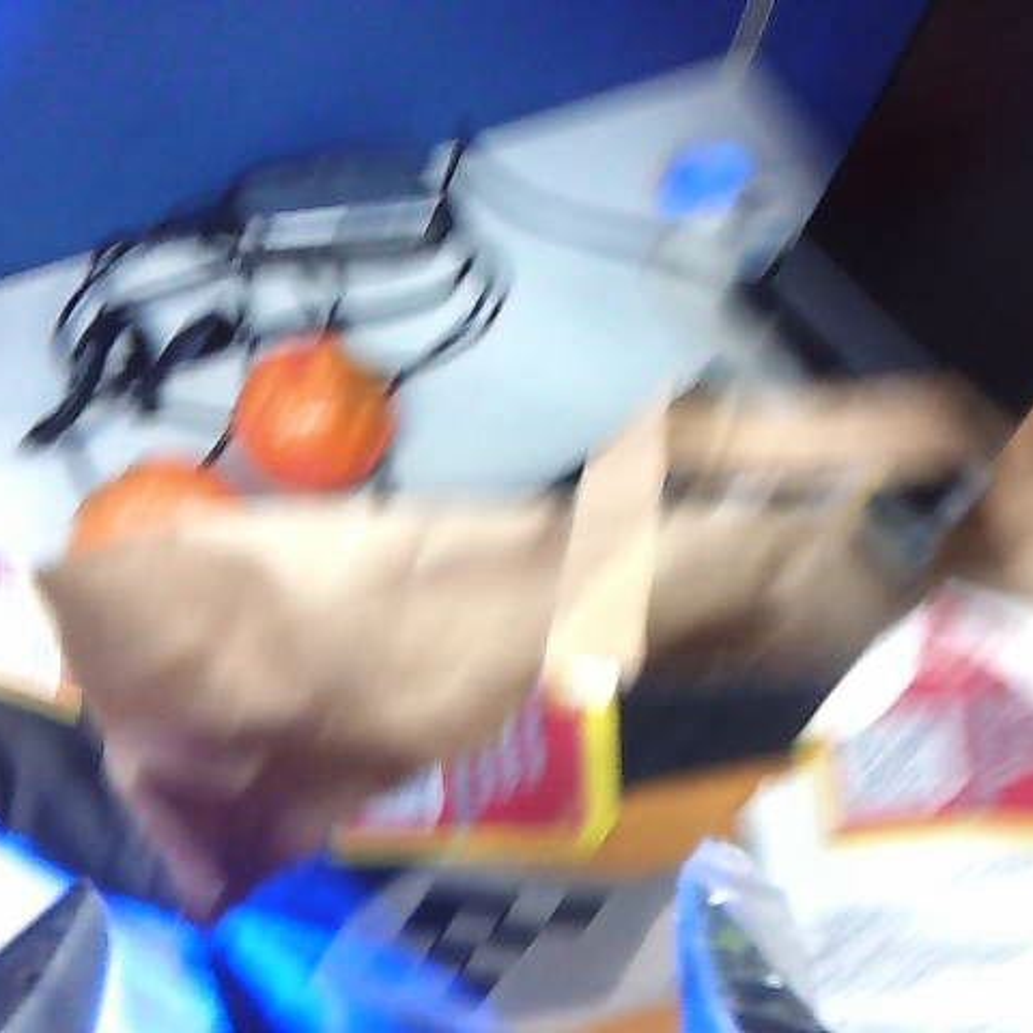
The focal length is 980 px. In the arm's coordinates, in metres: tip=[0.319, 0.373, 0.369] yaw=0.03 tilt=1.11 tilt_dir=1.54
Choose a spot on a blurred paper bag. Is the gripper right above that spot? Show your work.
Blurred paper bag: pixel (319, 625)
Where the gripper would land: below the image
Gap right in the image ≈ -0.018 m
Gap up in the image ≈ 0.083 m
Image right, in the arm's axes = (cos(yaw), sin(yaw)) = (cos(0.03), sin(0.03)) = (1.000, 0.030)
Image up, in the arm's axes = (-sin(yaw), cos(yaw)) = (-0.030, 1.000)
Move = gap right * image right + gap up * image up = -0.018 * (1.000, 0.030) + 0.083 * (-0.030, 1.000) = (-0.020, 0.082) m
Target = tip + move = (0.319, 0.373) + (-0.020, 0.082) = (0.299, 0.455) m
Distance to move = sqrt((-0.020)^2 + 0.082^2) = 0.084 m
Lined up (within 0.02 m)? 0.084 >= 0.02, so no
